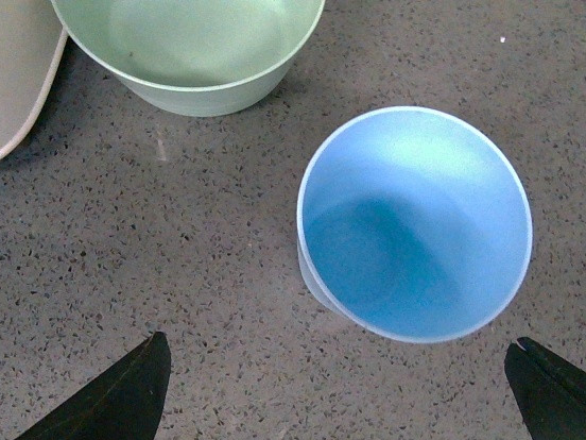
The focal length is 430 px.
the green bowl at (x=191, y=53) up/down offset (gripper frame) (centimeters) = 5 up
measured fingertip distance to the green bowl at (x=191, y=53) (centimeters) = 19
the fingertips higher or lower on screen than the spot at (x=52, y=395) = higher
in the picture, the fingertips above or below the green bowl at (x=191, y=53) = below
